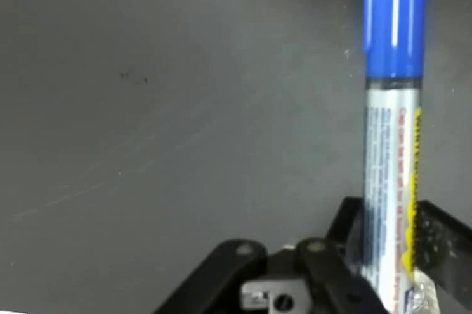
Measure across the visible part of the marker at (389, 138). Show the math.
Actual size ≈ 1.7 cm
Edge pixels: (364, 138), (418, 139)
Apparent size = √((418 − 364)² + (139 − 138)²) = 54 px
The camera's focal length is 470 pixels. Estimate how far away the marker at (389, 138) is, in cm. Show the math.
Distance = focal length × actual size / apparent size = 470 × 1.7 / 54 = 14.8 cm
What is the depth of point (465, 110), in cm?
30.4
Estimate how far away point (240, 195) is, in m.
0.368
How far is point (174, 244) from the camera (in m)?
0.407
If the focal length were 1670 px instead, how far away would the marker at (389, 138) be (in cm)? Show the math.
Distance = focal length × actual size / apparent size = 1670 × 1.7 / 54 = 52.6 cm
